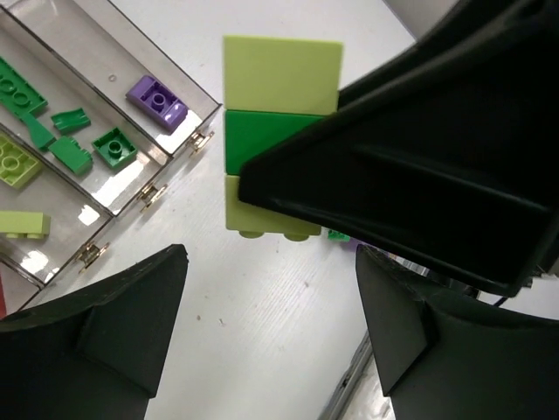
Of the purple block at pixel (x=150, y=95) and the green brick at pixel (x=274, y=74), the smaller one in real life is the green brick.
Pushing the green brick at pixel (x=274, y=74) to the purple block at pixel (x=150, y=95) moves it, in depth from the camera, farther
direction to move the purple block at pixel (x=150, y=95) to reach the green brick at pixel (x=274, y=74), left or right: right
